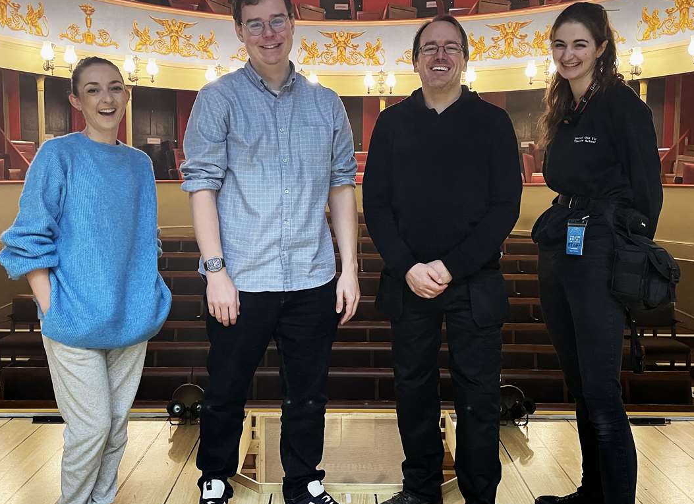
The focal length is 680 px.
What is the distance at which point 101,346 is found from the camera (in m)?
1.55

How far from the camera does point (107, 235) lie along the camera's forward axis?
5.18 ft

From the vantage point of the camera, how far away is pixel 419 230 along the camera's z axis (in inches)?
68.6

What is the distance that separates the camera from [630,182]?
1584mm

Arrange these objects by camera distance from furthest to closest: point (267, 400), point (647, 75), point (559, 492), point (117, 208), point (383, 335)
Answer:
1. point (647, 75)
2. point (383, 335)
3. point (267, 400)
4. point (559, 492)
5. point (117, 208)

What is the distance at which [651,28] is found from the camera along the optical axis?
25.3ft

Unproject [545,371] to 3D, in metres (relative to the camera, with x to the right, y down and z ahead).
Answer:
(1.17, 0.71, 4.02)

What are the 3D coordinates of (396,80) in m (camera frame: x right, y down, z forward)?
(0.69, -2.39, 9.47)

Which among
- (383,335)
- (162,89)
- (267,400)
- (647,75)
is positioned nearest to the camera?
(267,400)

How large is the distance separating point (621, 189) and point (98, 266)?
1228mm

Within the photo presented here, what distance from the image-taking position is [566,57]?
1620 millimetres

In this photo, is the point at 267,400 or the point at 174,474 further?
the point at 267,400

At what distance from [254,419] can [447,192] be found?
1.28 meters

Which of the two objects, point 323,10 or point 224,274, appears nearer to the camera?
point 224,274

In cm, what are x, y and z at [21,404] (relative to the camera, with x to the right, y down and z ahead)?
(-146, 68, 301)

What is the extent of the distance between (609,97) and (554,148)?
172mm

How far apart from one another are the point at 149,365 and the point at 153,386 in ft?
1.57

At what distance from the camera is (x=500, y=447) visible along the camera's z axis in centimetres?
238

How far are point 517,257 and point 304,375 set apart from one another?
15.6 feet

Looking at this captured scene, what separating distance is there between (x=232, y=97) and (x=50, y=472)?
1.32m

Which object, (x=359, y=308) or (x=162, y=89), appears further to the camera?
(x=162, y=89)

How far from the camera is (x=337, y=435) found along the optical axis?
8.36 feet

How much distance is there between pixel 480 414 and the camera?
170cm
